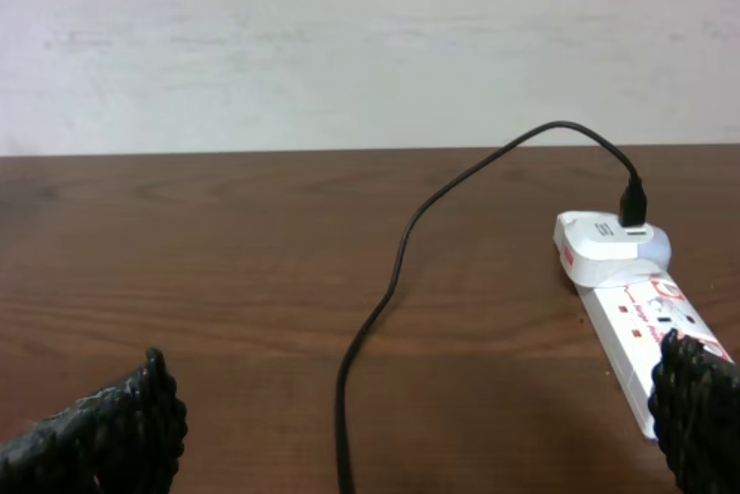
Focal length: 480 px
how much further forward from fingertips to the white adapter at pixel [614, 256]
Use centimetres. A rough figure will do. Digits only.
=> 21
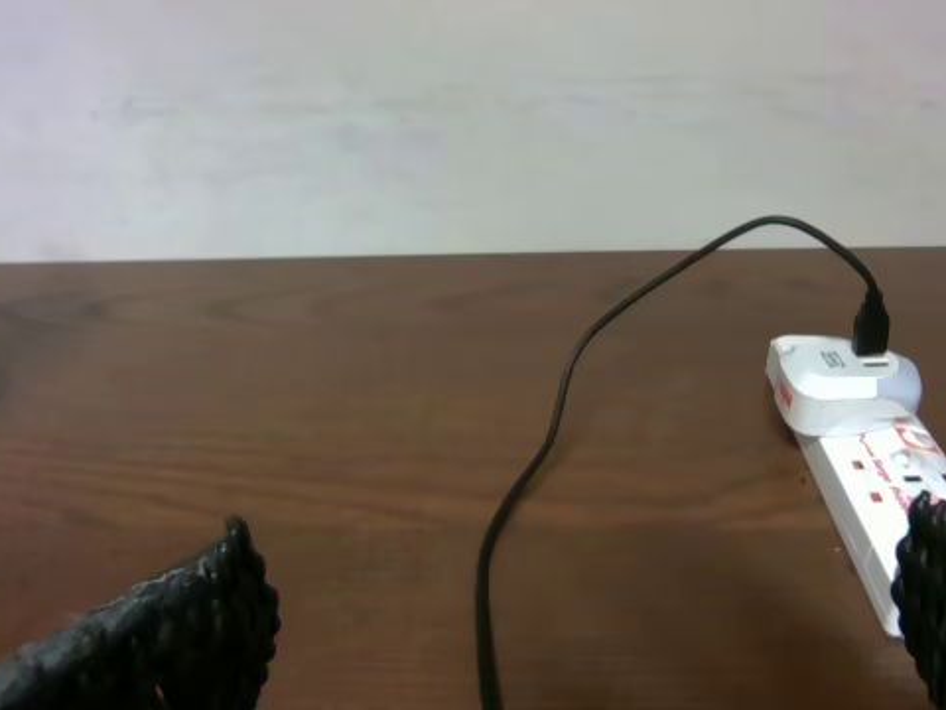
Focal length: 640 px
how much further forward from fingertips to the white adapter at pixel [846, 395]
Use centimetres. A rough figure will do. Digits only.
=> 21
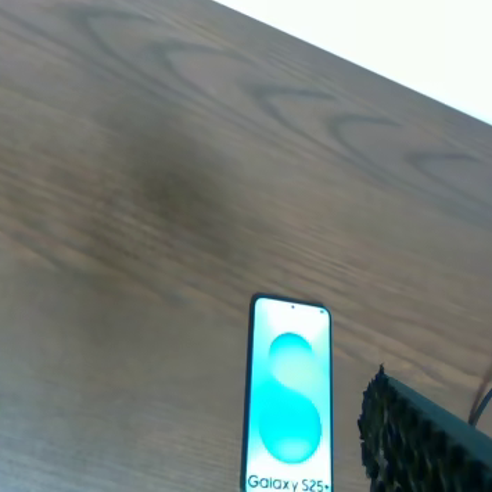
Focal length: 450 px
how much further forward from fingertips to the phone
Use centimetres. A rough figure will do. Digits only.
=> 19
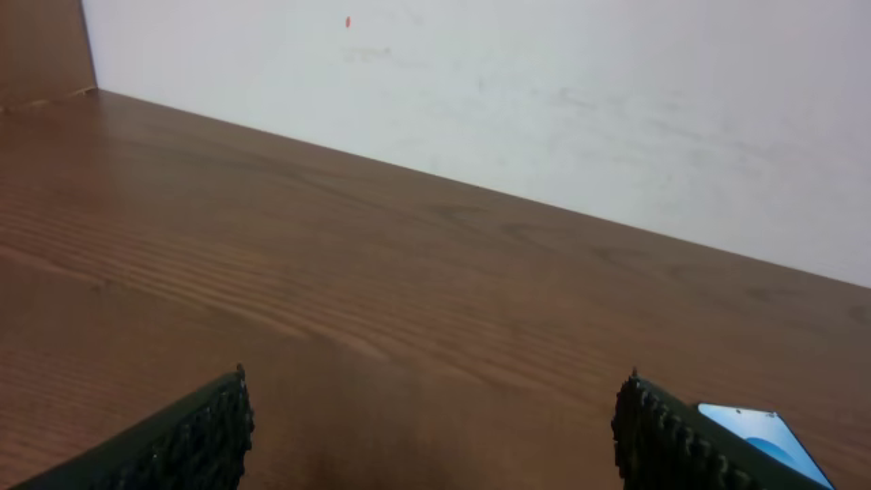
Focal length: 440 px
how much further forward from fingertips to the phone
Use centimetres. A rough figure will do. Digits only.
=> 17
